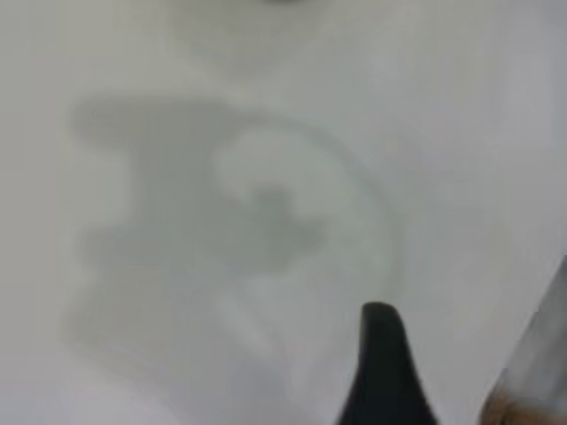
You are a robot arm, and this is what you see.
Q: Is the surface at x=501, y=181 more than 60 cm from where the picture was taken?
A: No
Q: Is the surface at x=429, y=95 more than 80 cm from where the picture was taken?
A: No
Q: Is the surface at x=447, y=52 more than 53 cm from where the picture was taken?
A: No
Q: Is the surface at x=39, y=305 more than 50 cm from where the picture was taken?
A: No
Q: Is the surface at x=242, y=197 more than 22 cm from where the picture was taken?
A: Yes
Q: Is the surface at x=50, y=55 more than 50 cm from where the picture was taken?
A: No
